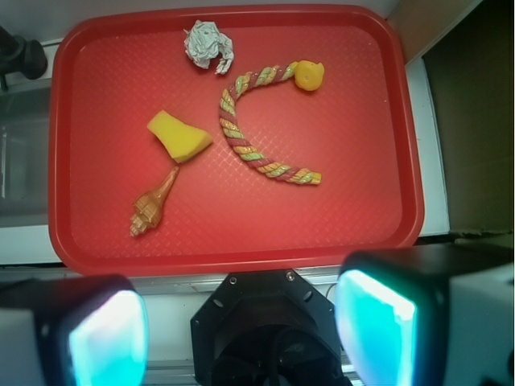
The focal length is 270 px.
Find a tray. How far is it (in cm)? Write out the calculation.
Location: (273, 217)
Edge pixels: (50, 149), (413, 128)
Size in pixels = sqrt((413 - 50)^2 + (149 - 128)^2) = 364 px
True size: about 41.3 cm
Distance = focal length * true size / size in pixels = 270 * 41.3 / 364 = 30.6 cm
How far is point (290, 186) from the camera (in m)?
0.29
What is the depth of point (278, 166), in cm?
28.8
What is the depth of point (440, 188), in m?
0.30
